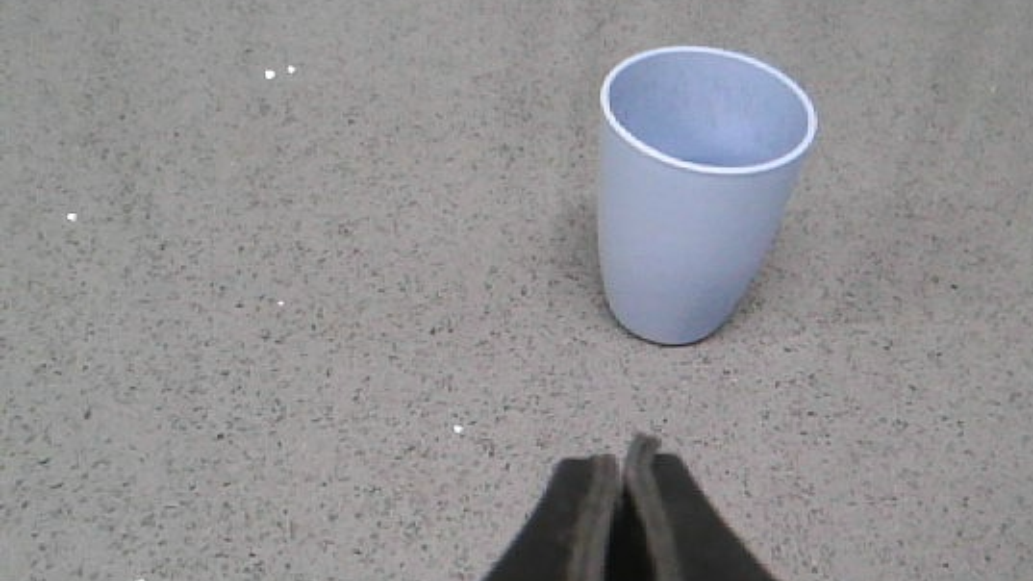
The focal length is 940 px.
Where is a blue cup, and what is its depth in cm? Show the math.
Location: (706, 129)
Endpoints: (704, 336), (709, 49)
Span in pixels = √((709 − 704)² + (336 − 49)²) = 287 px
Real span ≈ 11.6 cm
Distance from the camera = focal length × real span ÷ span in pixels = 940 × 11.6 ÷ 287 = 38.0 cm
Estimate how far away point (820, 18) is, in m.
0.609
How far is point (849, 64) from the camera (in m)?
0.574
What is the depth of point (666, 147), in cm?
39.5
